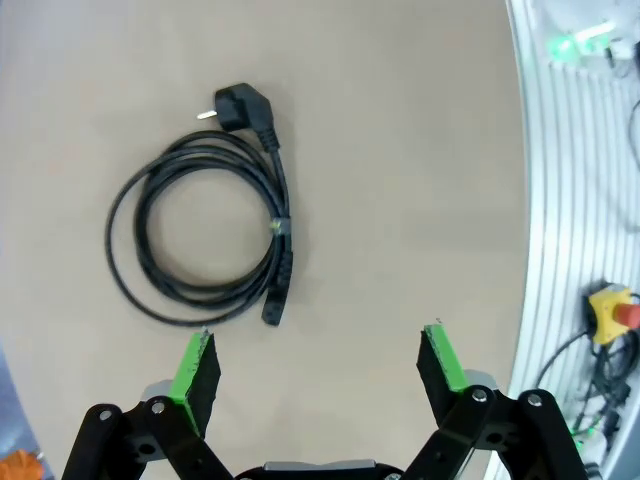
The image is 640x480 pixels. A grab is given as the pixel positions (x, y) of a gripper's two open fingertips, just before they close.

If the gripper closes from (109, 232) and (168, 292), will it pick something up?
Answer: No

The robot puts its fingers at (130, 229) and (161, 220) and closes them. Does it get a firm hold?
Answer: Yes

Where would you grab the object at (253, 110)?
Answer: [[244, 204], [302, 194]]

